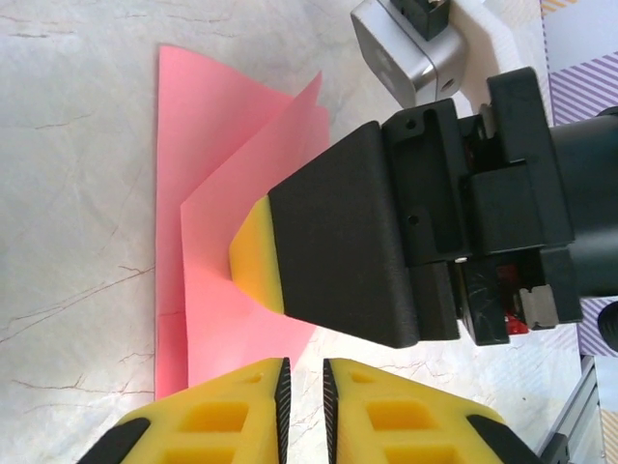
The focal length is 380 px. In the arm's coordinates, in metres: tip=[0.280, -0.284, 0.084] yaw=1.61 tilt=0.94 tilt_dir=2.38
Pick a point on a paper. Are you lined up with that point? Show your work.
Paper: pixel (209, 165)
Spot straight below the gripper: (180, 348)
Gap right in the image ≈ 0.009 m
Gap up in the image ≈ 0.071 m
Image right, in the arm's axes = (cos(yaw), sin(yaw)) = (cos(1.61), sin(1.61)) = (-0.039, 0.999)
Image up, in the arm's axes = (-sin(yaw), cos(yaw)) = (-0.999, -0.039)
Move = gap right × image right + gap up × image up = 0.009 × (-0.039, 0.999) + 0.071 × (-0.999, -0.039) = (-0.071, 0.006) m
New position = tip + move = (0.280, -0.284) + (-0.071, 0.006) = (0.209, -0.278) m
Length of the move = √((-0.071)² + 0.006²) = 0.071 m
Lined up (within 0.02 m)? 0.071 ≥ 0.02, so no
